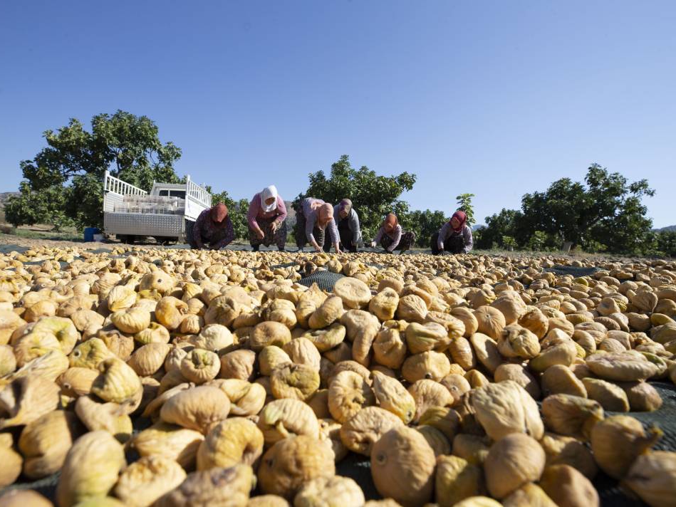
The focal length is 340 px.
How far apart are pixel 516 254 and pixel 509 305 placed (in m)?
10.7

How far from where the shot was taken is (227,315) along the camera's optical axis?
209 cm

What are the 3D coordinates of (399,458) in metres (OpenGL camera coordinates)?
(0.20, -0.67, -1.13)

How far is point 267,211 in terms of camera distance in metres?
9.83

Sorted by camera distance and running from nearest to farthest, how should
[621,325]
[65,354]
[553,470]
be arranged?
[553,470] < [65,354] < [621,325]

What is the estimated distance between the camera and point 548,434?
128 cm

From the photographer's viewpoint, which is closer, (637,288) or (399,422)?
(399,422)

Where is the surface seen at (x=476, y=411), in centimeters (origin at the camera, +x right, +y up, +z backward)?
(53, -61, -132)

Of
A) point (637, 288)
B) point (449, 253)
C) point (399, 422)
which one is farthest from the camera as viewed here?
point (449, 253)

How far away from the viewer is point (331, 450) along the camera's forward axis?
1227mm

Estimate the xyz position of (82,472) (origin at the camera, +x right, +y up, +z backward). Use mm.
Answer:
(-750, -643, -982)

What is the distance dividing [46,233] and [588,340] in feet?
93.4

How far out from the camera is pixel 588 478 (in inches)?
45.9

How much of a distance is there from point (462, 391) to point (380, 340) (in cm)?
46

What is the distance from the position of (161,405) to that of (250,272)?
9.09ft

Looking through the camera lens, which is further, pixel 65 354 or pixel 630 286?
pixel 630 286

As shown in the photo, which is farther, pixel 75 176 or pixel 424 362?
pixel 75 176

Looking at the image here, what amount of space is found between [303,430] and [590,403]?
107cm

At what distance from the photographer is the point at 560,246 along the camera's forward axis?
3282 centimetres

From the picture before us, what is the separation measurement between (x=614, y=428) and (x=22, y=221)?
27.3 meters

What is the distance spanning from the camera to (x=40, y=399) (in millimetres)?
1254

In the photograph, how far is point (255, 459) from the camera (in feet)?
3.91

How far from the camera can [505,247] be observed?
1481 inches
